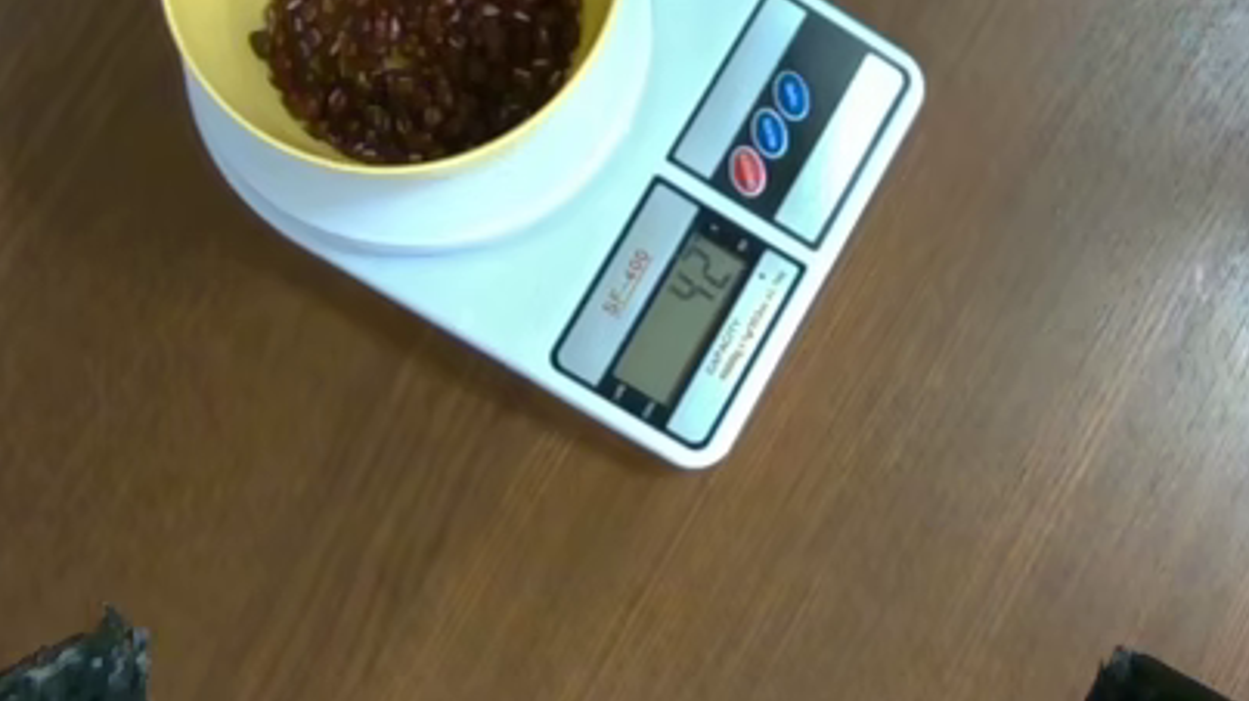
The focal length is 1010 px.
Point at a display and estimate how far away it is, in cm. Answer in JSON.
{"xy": [701, 283], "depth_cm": 31.4}
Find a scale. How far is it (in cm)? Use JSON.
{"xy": [618, 258], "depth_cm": 31.1}
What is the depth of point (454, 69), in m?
0.288
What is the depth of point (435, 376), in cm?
32.8
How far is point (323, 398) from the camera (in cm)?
32.6
